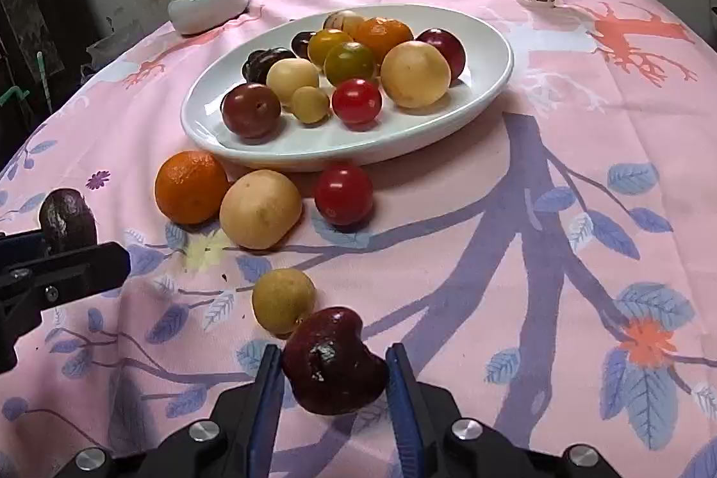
farther from viewpoint the dark red fruit at (333, 371) vs the pink patterned cloth at (614, 264):
The pink patterned cloth.
nearest to cam (the white plate at (208, 88)|the pale yellow fruit at (262, 204)):
The pale yellow fruit.
the pale yellow fruit at (262, 204) width, estimated:
4 centimeters.
